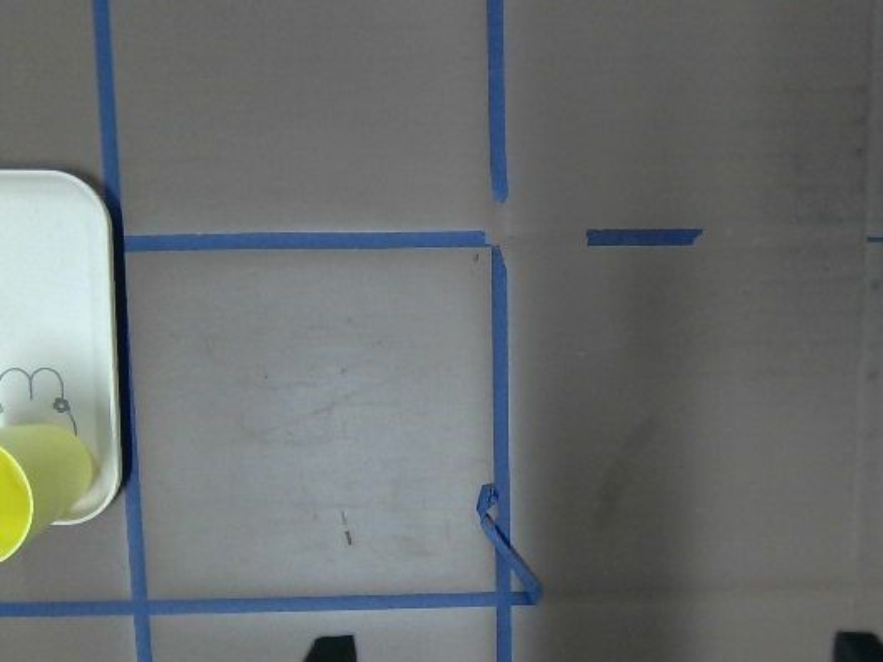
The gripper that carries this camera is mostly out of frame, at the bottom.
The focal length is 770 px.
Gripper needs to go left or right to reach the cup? The side of the gripper that the cup is on is the left.
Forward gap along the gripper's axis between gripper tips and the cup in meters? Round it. The fingertips would draw level with the cup after a forward move of 0.28 meters.
